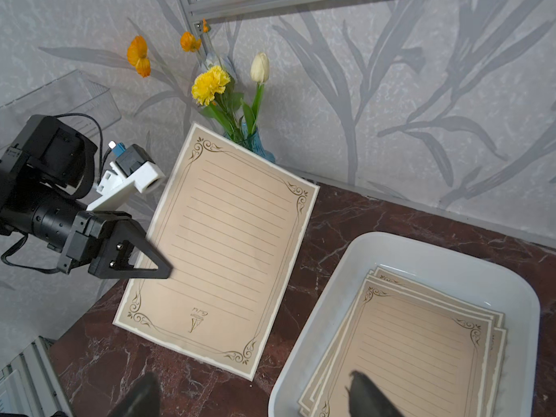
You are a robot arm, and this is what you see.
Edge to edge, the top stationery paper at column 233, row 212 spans 180 mm.
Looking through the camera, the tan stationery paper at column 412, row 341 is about 420 mm away.
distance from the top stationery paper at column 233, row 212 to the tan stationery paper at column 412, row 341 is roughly 338 mm
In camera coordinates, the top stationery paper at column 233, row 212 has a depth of 338 mm.
